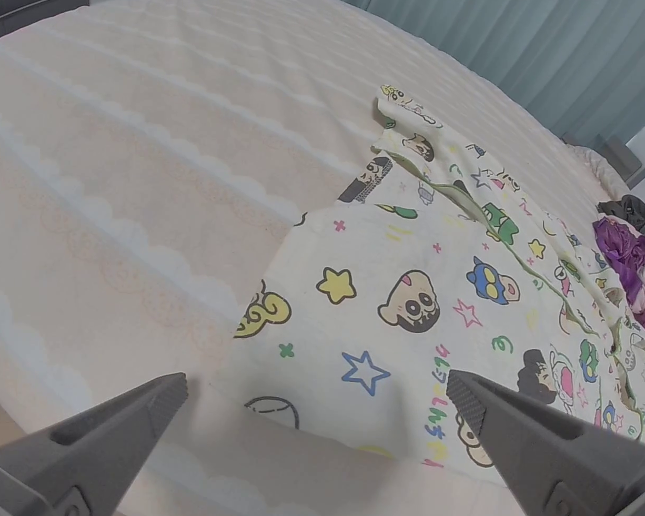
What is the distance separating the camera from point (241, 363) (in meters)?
0.114

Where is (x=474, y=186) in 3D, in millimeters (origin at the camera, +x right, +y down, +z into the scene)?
(167, -76, 270)

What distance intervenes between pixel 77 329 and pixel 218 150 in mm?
148

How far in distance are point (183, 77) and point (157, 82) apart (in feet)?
0.094

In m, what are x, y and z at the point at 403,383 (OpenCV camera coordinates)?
(0.043, 0.067, 0.135)

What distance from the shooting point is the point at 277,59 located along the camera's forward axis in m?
0.305

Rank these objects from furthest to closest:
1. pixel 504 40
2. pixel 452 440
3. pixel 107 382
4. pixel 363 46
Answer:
pixel 504 40
pixel 363 46
pixel 452 440
pixel 107 382

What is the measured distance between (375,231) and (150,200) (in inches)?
5.84

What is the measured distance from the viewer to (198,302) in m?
0.127

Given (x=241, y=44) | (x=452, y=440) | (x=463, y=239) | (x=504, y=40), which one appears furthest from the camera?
(x=504, y=40)

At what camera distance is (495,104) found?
26.73 inches

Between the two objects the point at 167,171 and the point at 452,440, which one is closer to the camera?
the point at 452,440

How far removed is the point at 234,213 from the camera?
163mm

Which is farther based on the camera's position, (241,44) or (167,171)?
(241,44)

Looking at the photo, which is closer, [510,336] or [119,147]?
[119,147]

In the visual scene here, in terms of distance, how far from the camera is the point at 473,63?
3.617ft

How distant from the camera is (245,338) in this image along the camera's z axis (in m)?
0.121

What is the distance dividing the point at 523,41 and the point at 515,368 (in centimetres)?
161.2

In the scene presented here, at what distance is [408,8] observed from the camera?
3.310 feet

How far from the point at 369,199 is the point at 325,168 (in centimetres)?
4.4

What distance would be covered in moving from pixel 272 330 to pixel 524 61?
5.575 ft

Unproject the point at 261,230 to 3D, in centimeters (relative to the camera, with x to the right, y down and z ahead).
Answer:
(-3.7, -1.7, 16.3)

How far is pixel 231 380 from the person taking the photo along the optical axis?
4.29 inches
